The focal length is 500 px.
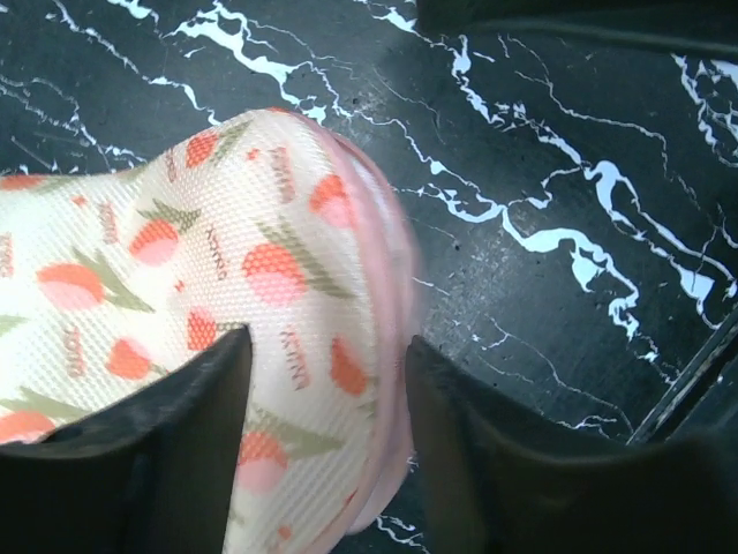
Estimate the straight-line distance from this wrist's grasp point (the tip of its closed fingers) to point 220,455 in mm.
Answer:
52

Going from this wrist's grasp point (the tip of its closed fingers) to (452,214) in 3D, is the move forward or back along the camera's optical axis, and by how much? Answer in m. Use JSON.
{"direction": "forward", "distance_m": 0.120}

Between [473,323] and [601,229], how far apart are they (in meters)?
0.085

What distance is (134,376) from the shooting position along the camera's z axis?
20.9 cm

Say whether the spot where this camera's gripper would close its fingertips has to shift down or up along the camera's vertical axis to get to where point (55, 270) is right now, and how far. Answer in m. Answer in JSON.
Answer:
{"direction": "up", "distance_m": 0.023}

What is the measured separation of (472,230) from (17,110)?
248 mm

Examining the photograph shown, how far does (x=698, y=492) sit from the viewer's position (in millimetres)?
33

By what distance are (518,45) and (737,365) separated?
211mm

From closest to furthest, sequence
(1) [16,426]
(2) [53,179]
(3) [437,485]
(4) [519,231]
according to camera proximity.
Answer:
(3) [437,485]
(1) [16,426]
(2) [53,179]
(4) [519,231]

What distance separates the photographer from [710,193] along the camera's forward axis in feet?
0.916

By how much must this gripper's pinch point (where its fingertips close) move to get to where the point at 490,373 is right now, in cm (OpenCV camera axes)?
(7.8, 3.2, 12.5)

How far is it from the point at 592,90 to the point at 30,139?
298mm

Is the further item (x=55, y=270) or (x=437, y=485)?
(x=55, y=270)

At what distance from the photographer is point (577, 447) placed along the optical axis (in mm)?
70

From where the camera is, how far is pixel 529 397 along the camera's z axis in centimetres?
27.5

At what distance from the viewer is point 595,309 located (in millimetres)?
276

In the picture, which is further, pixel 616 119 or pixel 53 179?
pixel 616 119

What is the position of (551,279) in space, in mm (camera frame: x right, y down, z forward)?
(97, 2, 274)

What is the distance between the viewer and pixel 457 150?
268 mm

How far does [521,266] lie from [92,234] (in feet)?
0.701

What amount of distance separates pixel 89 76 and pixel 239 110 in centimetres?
8.1

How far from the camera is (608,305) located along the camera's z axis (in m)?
0.277

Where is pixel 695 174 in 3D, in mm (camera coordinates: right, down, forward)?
(175, -55, 278)

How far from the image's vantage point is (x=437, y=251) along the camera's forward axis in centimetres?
26.9

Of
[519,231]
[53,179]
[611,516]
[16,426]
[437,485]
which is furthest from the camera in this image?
[519,231]

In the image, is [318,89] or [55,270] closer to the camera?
[55,270]

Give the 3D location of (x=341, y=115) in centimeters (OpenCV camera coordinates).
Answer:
(-1.4, -8.5, 26.2)
